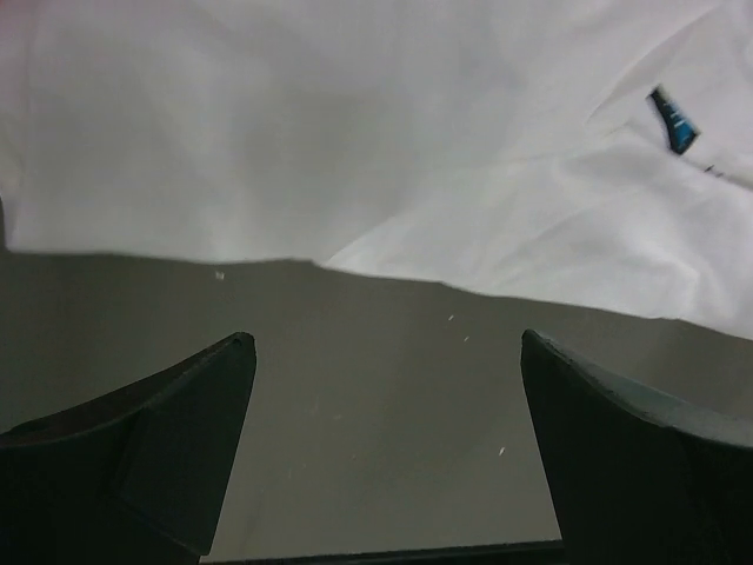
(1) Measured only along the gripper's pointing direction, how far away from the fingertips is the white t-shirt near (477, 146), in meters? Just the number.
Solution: 0.114
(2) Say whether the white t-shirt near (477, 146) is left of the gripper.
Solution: No.
